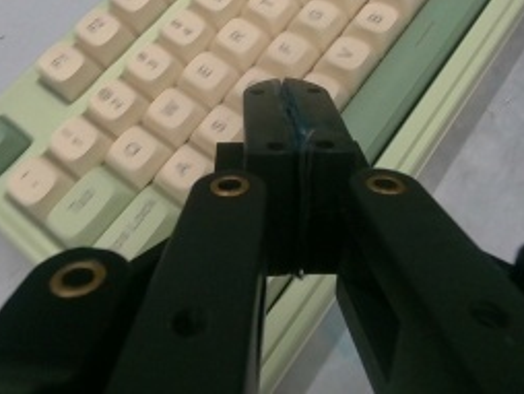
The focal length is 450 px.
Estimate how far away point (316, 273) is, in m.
0.09
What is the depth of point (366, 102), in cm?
14.9
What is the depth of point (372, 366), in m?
0.07
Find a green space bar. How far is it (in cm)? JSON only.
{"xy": [380, 106], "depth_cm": 14.8}
